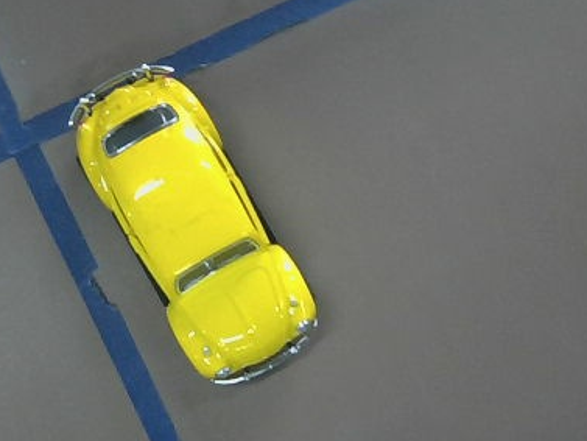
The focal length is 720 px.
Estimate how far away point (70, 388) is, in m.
0.264
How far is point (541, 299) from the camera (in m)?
0.268
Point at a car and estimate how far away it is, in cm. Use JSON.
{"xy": [237, 296], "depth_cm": 23.9}
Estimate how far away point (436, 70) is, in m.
0.269
